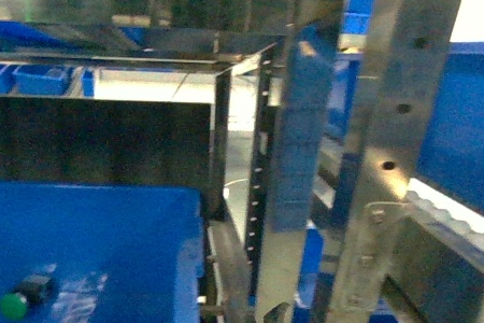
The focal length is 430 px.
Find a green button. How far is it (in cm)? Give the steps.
Position in the image: (13, 303)
Edge pixels: (13, 293), (13, 320)
Size in the image = 320 - 293 = 27 px
Real size ≈ 3.5 cm
Depth = focal length × real size / size in the image = 430 × 3.5 / 27 = 55.7 cm
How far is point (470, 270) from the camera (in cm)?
30.0
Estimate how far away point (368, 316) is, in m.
0.455
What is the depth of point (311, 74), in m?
0.303
